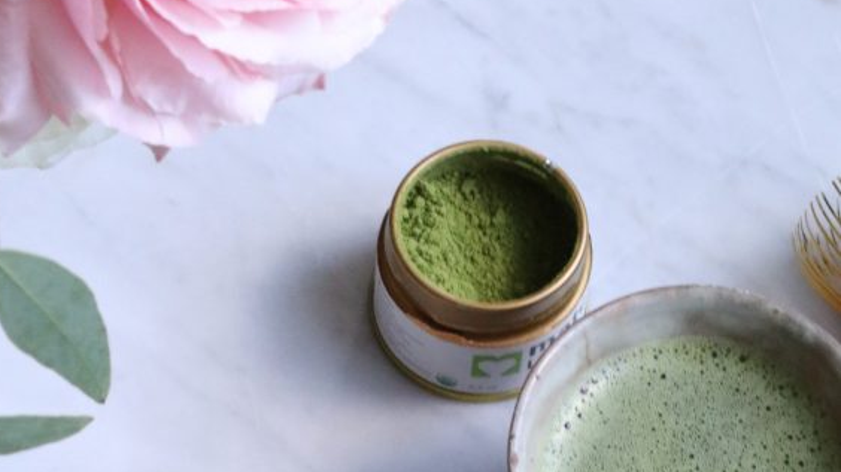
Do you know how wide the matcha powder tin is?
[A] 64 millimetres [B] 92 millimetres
A
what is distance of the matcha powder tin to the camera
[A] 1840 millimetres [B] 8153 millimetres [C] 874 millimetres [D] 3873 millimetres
C
